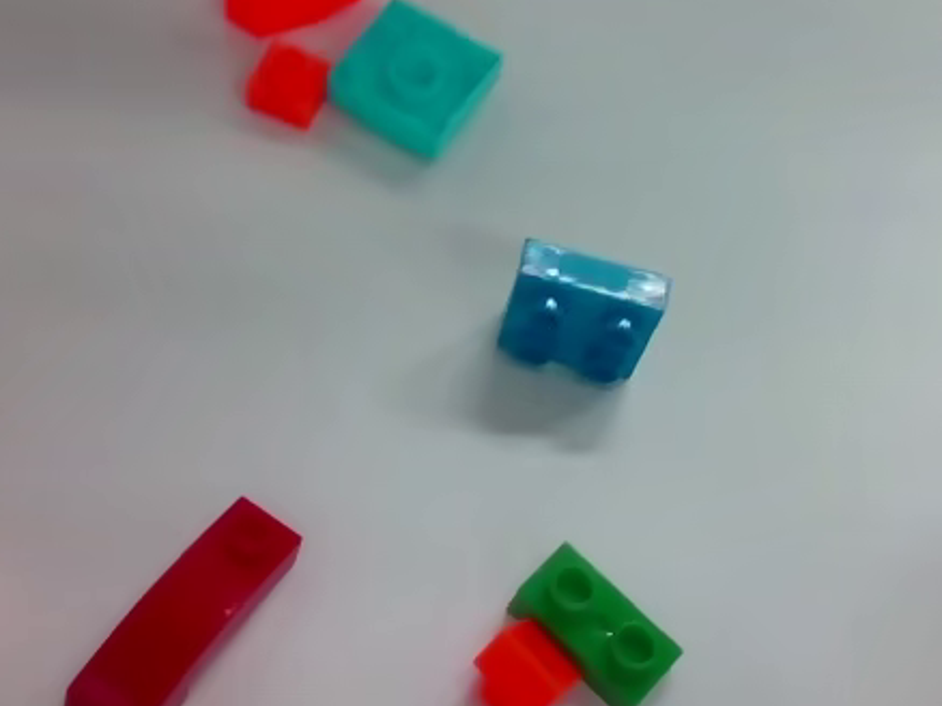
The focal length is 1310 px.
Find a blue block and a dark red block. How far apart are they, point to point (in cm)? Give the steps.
Blue block: at (583, 315), depth ≈ 27.4 cm
Dark red block: at (183, 625), depth ≈ 23.9 cm
Offset across the image ≈ 9.3 cm
Depth offset = 27.4 - 23.9 = 3.5 cm
Straight-line distance = √(offset across the image² + depth offset²) = √(9.3² + 3.5²) = 9.9 cm
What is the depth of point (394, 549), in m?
0.264
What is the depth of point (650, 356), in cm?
29.8
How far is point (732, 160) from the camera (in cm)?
33.3
